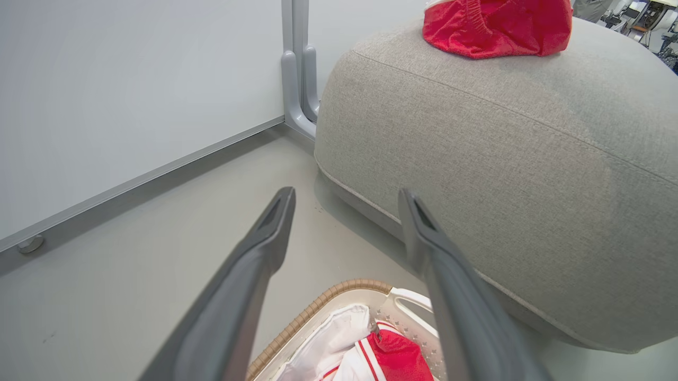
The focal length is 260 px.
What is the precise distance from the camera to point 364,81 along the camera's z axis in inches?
14.23

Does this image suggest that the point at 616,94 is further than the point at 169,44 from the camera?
No

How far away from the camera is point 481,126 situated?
0.297m

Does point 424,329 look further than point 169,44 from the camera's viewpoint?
No

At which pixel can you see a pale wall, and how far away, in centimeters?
(132,79), 38.2 centimeters

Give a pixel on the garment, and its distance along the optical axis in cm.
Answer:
(493, 24), 30.9 cm

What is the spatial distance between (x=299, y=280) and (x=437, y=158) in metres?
0.284

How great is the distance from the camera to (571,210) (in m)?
0.256

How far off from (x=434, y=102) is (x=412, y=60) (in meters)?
0.069

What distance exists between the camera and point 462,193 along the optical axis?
1.053 ft

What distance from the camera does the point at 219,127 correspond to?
1.786 feet

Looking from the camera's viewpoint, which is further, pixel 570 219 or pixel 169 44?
pixel 169 44

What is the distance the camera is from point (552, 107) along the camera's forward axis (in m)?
0.270

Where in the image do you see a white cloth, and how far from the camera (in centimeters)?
(339, 330), 31.4 centimeters

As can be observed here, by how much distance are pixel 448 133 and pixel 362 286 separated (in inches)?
8.10

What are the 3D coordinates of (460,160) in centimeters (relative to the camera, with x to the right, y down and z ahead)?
(14.4, -2.9, 30.9)

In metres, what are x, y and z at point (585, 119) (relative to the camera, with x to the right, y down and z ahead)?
(0.250, -0.067, 0.254)

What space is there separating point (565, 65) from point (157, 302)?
618 mm

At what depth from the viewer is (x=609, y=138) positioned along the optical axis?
238 mm

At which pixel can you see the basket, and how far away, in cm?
[313, 313], 27.3 cm

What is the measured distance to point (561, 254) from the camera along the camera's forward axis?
0.272 metres
